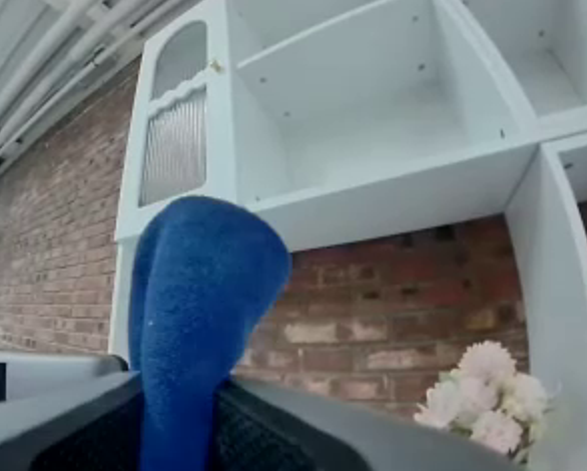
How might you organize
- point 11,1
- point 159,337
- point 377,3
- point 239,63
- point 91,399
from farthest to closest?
1. point 11,1
2. point 239,63
3. point 377,3
4. point 159,337
5. point 91,399

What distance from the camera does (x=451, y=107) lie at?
2.048 feet

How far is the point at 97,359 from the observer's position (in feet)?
0.39

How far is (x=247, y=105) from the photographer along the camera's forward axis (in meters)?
0.58

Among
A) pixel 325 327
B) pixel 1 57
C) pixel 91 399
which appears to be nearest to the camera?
pixel 91 399

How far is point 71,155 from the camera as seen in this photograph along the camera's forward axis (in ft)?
4.66

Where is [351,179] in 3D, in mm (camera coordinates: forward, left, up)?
(412, -78, 73)

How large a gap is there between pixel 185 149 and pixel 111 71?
1524 mm

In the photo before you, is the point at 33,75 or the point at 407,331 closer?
the point at 407,331

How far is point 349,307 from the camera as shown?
0.68 m

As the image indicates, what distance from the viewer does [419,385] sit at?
58.8cm

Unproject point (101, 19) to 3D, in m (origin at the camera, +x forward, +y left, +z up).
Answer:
(1.116, 0.904, 1.146)

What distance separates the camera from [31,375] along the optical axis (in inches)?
3.69

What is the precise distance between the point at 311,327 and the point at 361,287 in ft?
0.46

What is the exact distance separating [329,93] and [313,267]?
1.320 ft

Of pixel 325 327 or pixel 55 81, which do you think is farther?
pixel 55 81

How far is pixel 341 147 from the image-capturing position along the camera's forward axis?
2.321 feet

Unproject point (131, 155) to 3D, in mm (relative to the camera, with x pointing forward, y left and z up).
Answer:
(607, 363, 188)

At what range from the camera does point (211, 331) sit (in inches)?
3.84

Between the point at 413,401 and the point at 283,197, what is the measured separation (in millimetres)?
478

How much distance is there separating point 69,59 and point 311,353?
1.92 metres

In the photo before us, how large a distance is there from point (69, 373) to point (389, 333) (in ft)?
2.05

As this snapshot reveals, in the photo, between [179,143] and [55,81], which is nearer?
[179,143]
